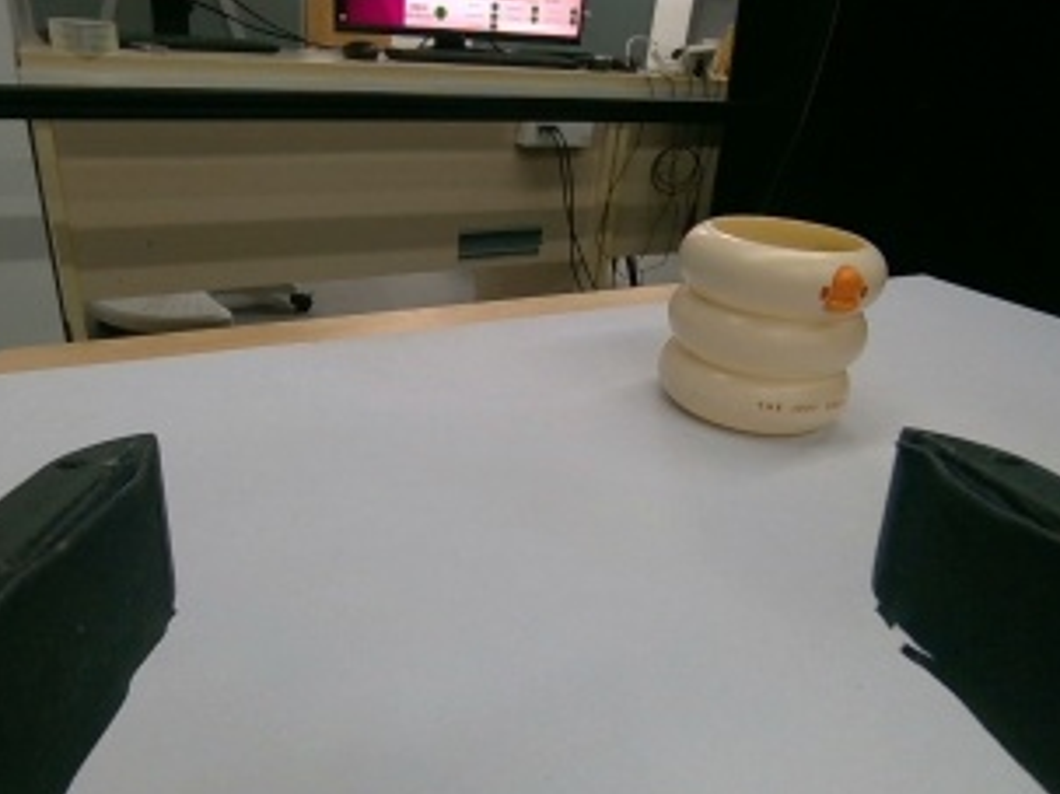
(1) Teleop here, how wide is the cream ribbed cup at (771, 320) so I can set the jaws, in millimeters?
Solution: The cream ribbed cup at (771, 320): about 100 mm.
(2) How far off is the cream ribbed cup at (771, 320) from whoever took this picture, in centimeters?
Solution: Close to 37.7 cm.
